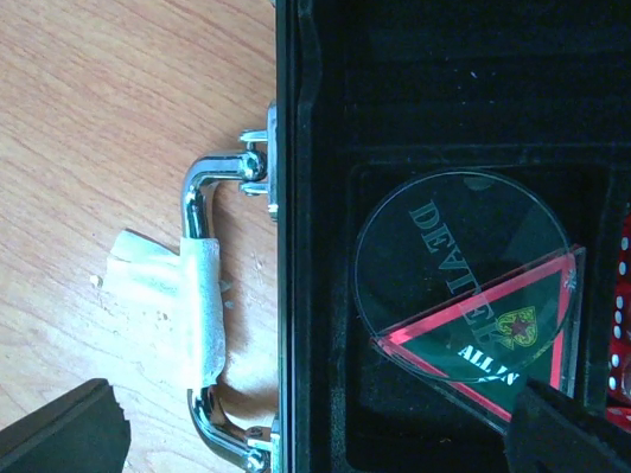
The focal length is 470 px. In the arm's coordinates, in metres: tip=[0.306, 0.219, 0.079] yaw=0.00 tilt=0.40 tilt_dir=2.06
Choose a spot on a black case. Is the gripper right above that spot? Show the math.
Black case: at (536, 69)
Where the gripper would land: (344, 341)
Offset right in the image ≈ 0.054 m
Offset up in the image ≈ 0.080 m
Image right, in the arm's axes = (cos(yaw), sin(yaw)) = (cos(0.00), sin(0.00)) = (1.000, 0.000)
Image up, in the arm's axes = (-sin(yaw), cos(yaw)) = (0.000, 1.000)
Move = offset right * image right + offset up * image up = 0.054 * (1.000, 0.000) + 0.080 * (0.000, 1.000) = (0.054, 0.080) m
Goal = tip + move = (0.306, 0.219) + (0.054, 0.080) = (0.360, 0.299) m
Length of the move = sqrt(0.054^2 + 0.080^2) = 0.097 m
Lined up (within 0.02 m)? 0.097 >= 0.02, so no
